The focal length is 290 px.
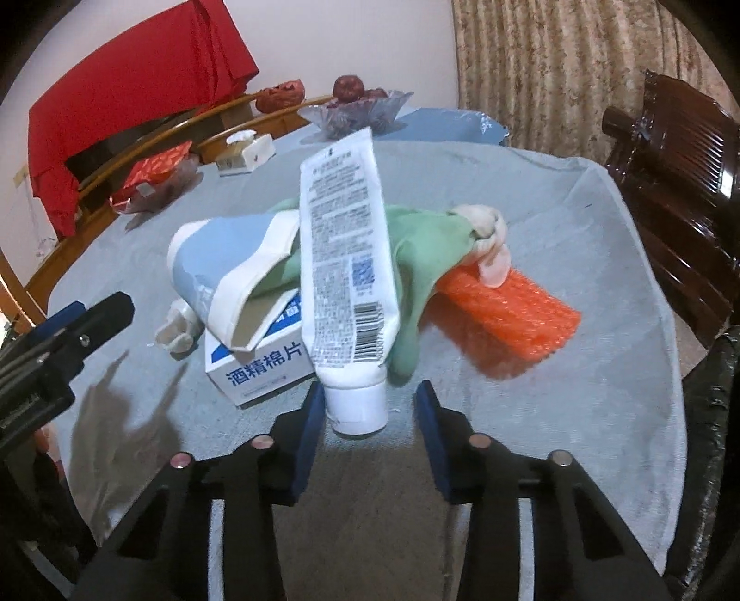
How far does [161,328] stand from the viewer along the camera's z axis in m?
0.160

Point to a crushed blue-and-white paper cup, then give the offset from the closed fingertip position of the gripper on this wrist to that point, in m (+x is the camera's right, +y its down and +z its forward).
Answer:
[222,259], offset (-0.074, -0.064, -0.005)

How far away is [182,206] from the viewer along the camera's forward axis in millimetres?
444

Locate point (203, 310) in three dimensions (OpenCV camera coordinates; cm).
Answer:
(-7.7, -0.2, 11.6)

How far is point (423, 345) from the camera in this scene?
0.498ft

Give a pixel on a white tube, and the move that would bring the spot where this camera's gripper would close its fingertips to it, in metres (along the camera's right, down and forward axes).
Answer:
(345,259), offset (-0.012, -0.060, -0.012)

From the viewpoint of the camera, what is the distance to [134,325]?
21.5cm

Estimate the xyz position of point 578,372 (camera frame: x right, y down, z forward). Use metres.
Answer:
(0.112, 0.031, 0.121)

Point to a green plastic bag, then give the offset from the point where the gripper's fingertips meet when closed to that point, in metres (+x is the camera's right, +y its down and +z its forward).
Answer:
[426, 245], offset (0.022, -0.066, -0.013)

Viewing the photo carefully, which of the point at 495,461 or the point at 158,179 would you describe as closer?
the point at 495,461

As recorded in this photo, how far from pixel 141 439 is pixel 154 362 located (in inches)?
2.68

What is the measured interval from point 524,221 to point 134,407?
1.167ft

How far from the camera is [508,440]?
0.357ft

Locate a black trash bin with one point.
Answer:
[712, 416]

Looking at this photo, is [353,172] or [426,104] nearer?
[353,172]

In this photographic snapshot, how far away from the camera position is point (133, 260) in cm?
33.0

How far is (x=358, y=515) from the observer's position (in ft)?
0.323

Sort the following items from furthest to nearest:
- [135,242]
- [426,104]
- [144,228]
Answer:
[426,104]
[144,228]
[135,242]

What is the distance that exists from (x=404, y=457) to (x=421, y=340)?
65 millimetres

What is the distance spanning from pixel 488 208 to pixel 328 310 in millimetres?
102

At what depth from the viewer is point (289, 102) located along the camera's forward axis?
1.035 meters
